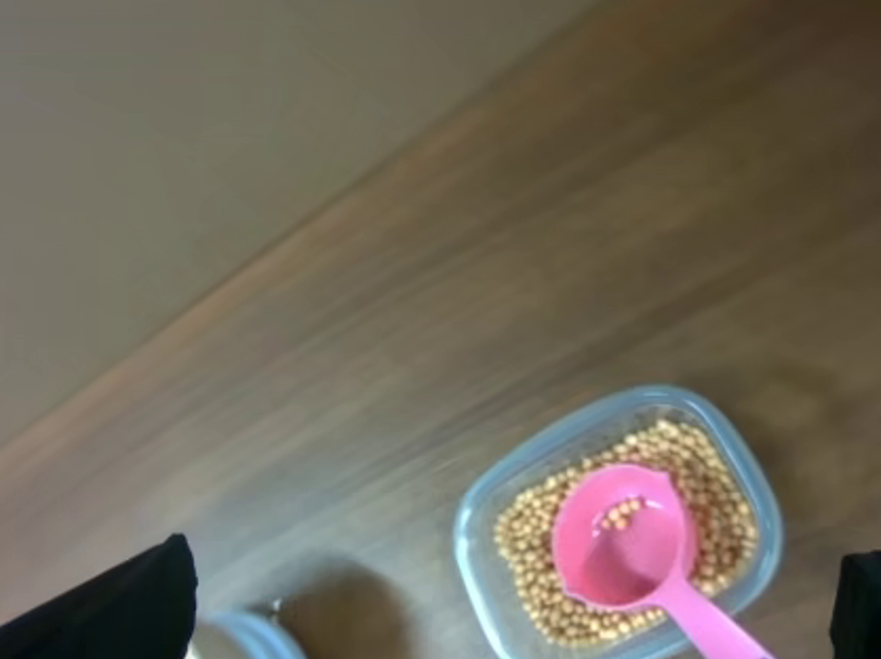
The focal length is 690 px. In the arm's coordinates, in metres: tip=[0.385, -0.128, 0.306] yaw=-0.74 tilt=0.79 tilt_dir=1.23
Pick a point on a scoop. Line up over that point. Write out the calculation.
Scoop: at (624, 565)
Where the gripper would land: (732, 548)
Gap right in the image ~ -0.056 m
Gap up in the image ~ -0.009 m
Image right, in the arm's axes = (cos(yaw), sin(yaw)) = (cos(-0.74), sin(-0.74)) = (0.738, -0.674)
Image up, in the arm's axes = (-sin(yaw), cos(yaw)) = (0.674, 0.738)
Move = gap right * image right + gap up * image up = -0.056 * (0.738, -0.674) + (-0.009) * (0.674, 0.738) = (-0.047, 0.031) m
New position = tip + move = (0.385, -0.128) + (-0.047, 0.031) = (0.338, -0.097) m
Distance to move = sqrt((-0.047)**2 + 0.031**2) = 0.056 m
Lined up before the move (within 0.02 m)? 0.056 >= 0.02, so no
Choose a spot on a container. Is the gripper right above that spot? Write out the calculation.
Container: at (591, 428)
Where the gripper would land: (732, 548)
Gap right in the image ~ -0.065 m
Gap up in the image ~ 0.060 m
Image right, in the arm's axes = (cos(yaw), sin(yaw)) = (cos(-0.74), sin(-0.74)) = (0.738, -0.674)
Image up, in the arm's axes = (-sin(yaw), cos(yaw)) = (0.674, 0.738)
Move = gap right * image right + gap up * image up = -0.065 * (0.738, -0.674) + 0.060 * (0.674, 0.738) = (-0.008, 0.088) m
New position = tip + move = (0.385, -0.128) + (-0.008, 0.088) = (0.377, -0.040) m
Distance to move = sqrt((-0.008)**2 + 0.088**2) = 0.088 m
Lined up (within 0.02 m)? 0.088 >= 0.02, so no
